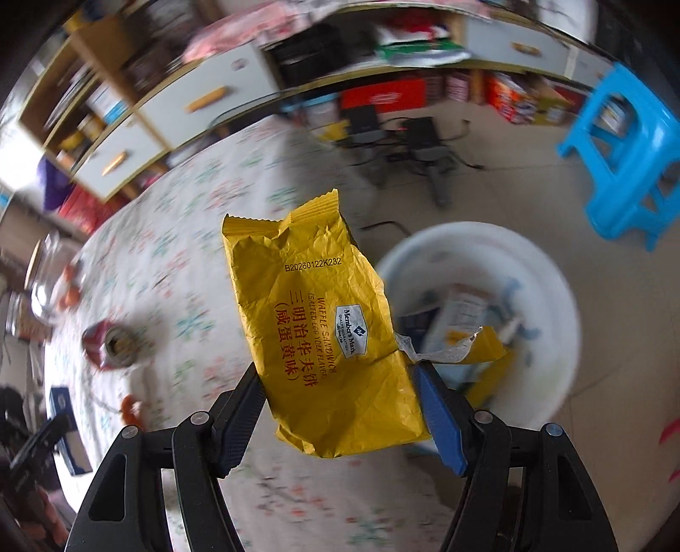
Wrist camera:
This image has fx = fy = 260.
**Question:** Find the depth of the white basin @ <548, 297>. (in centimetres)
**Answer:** ~18.0 centimetres

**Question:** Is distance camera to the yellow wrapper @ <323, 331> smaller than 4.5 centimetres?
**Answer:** no

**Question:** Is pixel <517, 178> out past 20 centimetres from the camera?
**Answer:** yes

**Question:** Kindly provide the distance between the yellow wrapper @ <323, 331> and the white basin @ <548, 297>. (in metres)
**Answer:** ~0.207 metres

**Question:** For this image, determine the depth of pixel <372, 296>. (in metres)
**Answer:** ~0.104 metres

